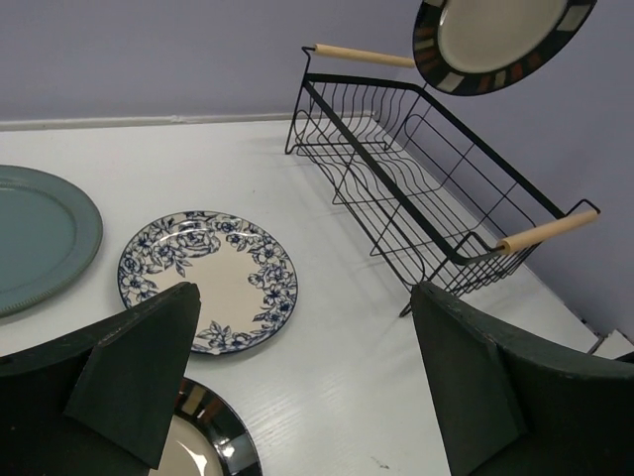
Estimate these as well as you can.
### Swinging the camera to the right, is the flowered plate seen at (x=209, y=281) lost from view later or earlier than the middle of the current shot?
earlier

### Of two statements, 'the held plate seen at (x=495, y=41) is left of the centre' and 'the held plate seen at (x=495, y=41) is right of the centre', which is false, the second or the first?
the first

